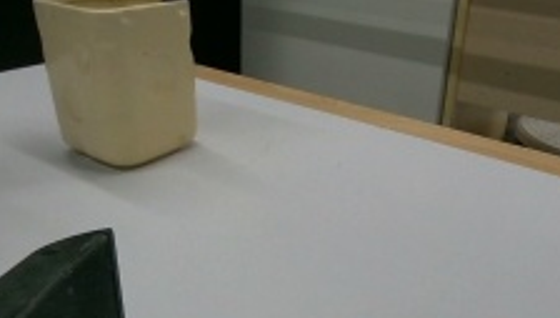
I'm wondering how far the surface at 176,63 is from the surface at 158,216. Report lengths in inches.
roughly 4.6 inches
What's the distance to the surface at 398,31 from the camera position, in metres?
roughly 1.551 metres
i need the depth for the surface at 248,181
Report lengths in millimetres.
roughly 383 millimetres
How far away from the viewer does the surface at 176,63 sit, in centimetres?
roughly 39.6 centimetres
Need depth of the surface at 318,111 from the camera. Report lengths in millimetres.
roughly 566 millimetres
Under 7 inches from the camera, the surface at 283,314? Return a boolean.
false
